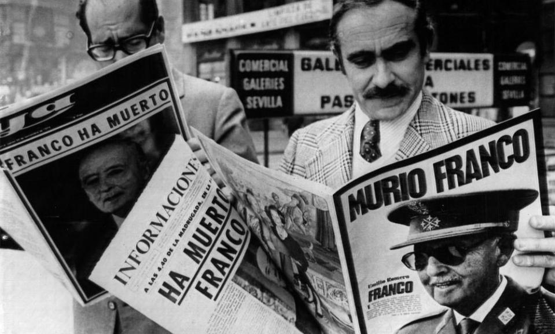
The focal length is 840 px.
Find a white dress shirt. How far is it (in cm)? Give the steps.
Position in the image: (386, 138)
Opposite edges: (352, 177), (421, 91)
Size in pixels = sqrt((421 - 352)^2 + (177 - 91)^2) = 110 px
Real size ≈ 22.7 cm
Depth = focal length * real size / size in pixels = 840 * 22.7 / 110 = 173.3 cm
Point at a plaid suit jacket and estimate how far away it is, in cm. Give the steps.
Position in the image: (337, 135)
Opposite edges: (282, 161), (493, 123)
Size in pixels = sqrt((493 - 282)^2 + (161 - 123)^2) = 214 px
Real size ≈ 45.6 cm
Depth = focal length * real size / size in pixels = 840 * 45.6 / 214 = 179.0 cm
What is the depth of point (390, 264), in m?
1.553
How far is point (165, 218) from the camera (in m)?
1.645
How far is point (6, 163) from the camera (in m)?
1.563
